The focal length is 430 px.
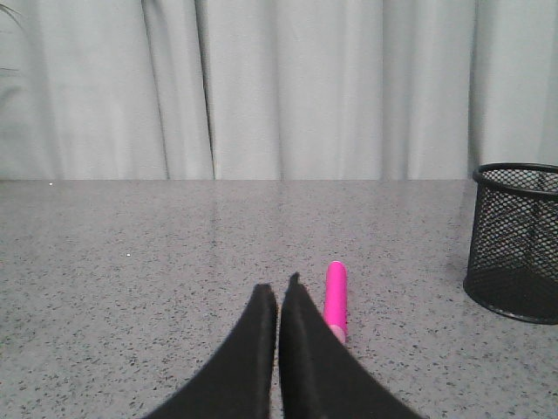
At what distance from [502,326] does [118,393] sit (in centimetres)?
25.3

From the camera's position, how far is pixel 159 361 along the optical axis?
0.27 m

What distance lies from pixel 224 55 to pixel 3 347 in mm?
457

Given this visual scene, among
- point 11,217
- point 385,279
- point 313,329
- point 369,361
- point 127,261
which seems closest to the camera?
point 313,329

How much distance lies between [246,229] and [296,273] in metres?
0.13

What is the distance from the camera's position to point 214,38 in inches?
23.94

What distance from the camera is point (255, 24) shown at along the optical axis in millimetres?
607

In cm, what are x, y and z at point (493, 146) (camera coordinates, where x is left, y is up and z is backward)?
(-33.0, 7.1, -67.0)

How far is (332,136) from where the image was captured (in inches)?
26.41

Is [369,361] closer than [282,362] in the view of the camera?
No

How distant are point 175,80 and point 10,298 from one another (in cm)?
38.6

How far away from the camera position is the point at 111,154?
2.196 feet

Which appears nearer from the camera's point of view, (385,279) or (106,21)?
(385,279)

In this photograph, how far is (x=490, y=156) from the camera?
67.5 centimetres

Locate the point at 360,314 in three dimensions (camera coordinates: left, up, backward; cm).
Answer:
(-5.9, -9.0, -31.6)

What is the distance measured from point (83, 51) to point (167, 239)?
0.35m

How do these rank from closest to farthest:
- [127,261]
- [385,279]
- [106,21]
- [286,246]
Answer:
[385,279], [127,261], [286,246], [106,21]

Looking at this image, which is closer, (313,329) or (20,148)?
(313,329)

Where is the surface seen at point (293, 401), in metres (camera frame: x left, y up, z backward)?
(-0.003, -0.038, -0.079)

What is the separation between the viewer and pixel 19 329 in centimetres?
30.1

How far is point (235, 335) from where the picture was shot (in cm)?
8.5

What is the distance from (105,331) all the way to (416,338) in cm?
21.1

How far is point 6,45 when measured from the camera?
24.60 inches
